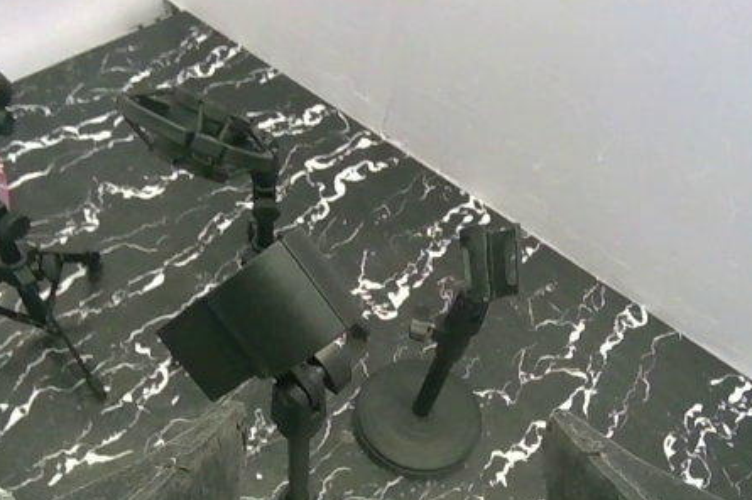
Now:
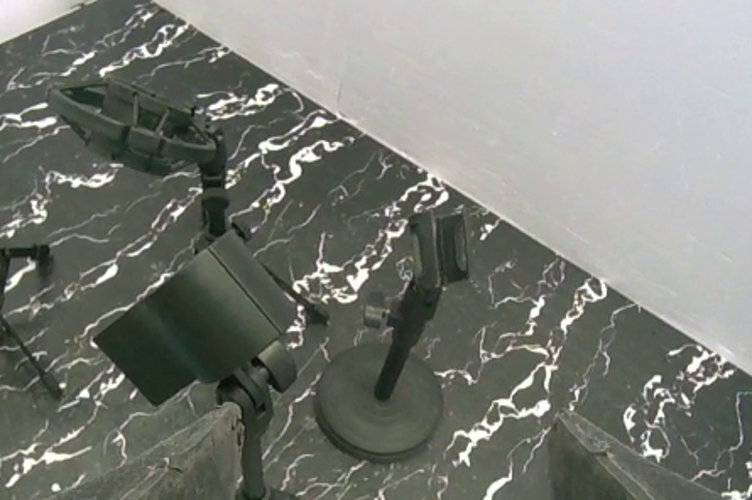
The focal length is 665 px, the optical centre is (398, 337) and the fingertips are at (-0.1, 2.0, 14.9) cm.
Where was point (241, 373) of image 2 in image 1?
[299, 370]
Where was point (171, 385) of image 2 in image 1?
[230, 380]
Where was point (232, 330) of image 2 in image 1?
[297, 323]
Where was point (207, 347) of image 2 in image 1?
[270, 340]
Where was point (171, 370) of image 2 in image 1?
[231, 364]
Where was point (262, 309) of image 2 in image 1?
[329, 303]
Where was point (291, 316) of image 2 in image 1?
[356, 311]
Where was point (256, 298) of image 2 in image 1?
[323, 290]
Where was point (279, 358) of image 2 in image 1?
[336, 359]
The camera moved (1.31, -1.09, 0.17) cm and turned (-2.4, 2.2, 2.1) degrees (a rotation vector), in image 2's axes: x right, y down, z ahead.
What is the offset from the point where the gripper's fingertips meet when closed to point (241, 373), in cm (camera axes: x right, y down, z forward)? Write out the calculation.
In image 1: (299, 370)
Lens distortion: small
Without the rotation = (299, 370) rotated by (2.4, -2.2, -2.1) degrees = (274, 346)
Parallax in x = 274 - 241 = 33 px
Pixels from centre = 274 - 398 = -124 px
Depth = (focal length * move right - pixels from centre * move ahead) / parallax = (665 * 1.31 - (-124) * 0.17) / 33 = (871.15 - (-21.08)) / 33 = 892.23 / 33 = 27.0 cm
Right of the camera = (x - centre x) * depth / focal length = (241 - 398) * 27.0 / 665 = -6.4 cm
Down from the camera = (y - centre y) * depth / focal length = (373 - 337) * 27.0 / 665 = 1.5 cm
Offset = (right, down, depth) - fingertips = (-6.4, 1.5, 27.0) - (-0.1, 2.0, 14.9) = (-6.3, -0.5, 12.1) cm
Would the fingertips close on that exact spot? no
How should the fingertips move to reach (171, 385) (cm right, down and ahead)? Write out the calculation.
In image 1: (230, 380)
Lens distortion: small
Without the rotation = (230, 380) rotated by (2.4, -2.2, -2.1) degrees = (204, 359)
Parallax in x = 204 - 171 = 33 px
Pixels from centre = 204 - 398 = -194 px
Depth = (focal length * move right - pixels from centre * move ahead) / parallax = (665 * 1.31 - (-194) * 0.17) / 33 = (871.15 - (-32.98)) / 33 = 904.13 / 33 = 27.4 cm
Right of the camera = (x - centre x) * depth / focal length = (171 - 398) * 27.4 / 665 = -9.4 cm
Down from the camera = (y - centre y) * depth / focal length = (385 - 337) * 27.4 / 665 = 2.0 cm
Offset = (right, down, depth) - fingertips = (-9.4, 2.0, 27.4) - (-0.1, 2.0, 14.9) = (-9.3, 0.0, 12.5) cm
Would the fingertips close on that exact spot? no
